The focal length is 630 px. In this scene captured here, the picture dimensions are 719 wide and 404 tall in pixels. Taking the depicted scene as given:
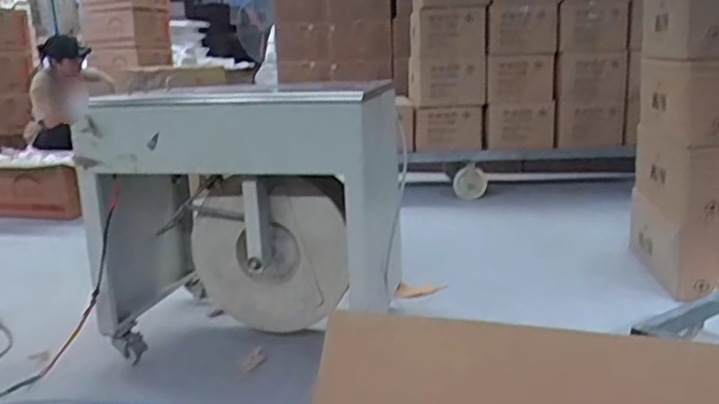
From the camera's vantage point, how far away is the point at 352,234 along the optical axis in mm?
1751

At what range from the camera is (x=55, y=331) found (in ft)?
6.089

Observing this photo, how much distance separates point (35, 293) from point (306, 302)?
38.40 inches

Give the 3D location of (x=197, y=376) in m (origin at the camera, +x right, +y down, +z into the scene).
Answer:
(-0.454, 0.488, 1.770)

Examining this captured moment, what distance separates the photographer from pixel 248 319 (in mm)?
1842

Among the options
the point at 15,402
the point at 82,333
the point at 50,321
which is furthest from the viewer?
the point at 50,321

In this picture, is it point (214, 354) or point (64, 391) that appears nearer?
point (64, 391)

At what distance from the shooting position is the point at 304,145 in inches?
59.70

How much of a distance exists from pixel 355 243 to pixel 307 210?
185 millimetres

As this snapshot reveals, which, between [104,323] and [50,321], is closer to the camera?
[104,323]

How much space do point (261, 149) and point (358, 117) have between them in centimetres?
25.5

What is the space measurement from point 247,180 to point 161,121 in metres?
0.251

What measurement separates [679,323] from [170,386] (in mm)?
1315

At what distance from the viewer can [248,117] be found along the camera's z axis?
1483 mm

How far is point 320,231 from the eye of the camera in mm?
1721

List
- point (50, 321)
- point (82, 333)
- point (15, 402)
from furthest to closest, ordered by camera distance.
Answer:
point (50, 321) > point (82, 333) > point (15, 402)

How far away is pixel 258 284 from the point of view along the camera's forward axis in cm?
177.7

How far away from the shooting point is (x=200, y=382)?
5.788ft

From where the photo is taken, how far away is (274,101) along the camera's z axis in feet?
4.718

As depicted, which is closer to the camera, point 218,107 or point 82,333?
point 218,107

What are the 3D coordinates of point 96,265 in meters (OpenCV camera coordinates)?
(-0.717, 0.172, 1.722)

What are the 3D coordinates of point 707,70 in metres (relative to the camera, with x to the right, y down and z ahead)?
(0.970, -0.366, 1.760)

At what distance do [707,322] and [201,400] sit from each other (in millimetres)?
1312
